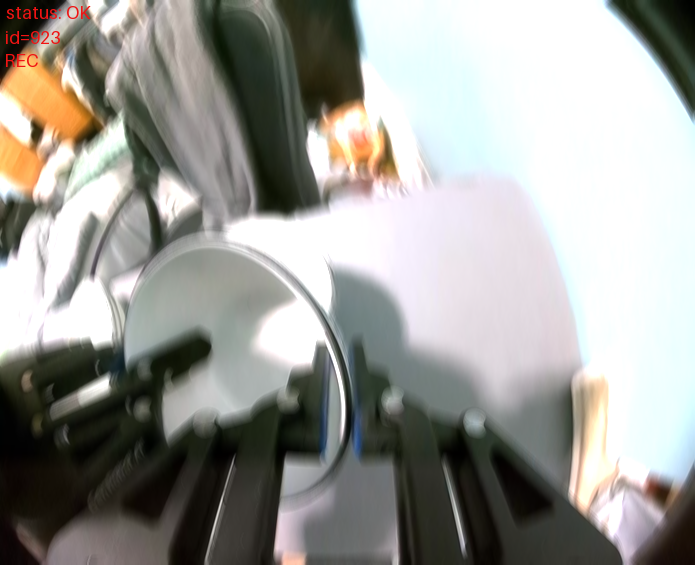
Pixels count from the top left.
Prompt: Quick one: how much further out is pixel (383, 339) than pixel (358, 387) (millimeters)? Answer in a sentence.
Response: The depth of pixel (383, 339) minus the depth of pixel (358, 387) comes out to 138mm.

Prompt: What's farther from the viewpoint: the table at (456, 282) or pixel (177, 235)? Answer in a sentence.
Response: Given the table at (456, 282) and pixel (177, 235), the farther one from the lens is pixel (177, 235).

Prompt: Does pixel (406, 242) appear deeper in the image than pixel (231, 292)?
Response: Yes.

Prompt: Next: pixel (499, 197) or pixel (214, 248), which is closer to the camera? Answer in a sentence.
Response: Between pixel (499, 197) and pixel (214, 248), the one closer to the camera is pixel (214, 248).

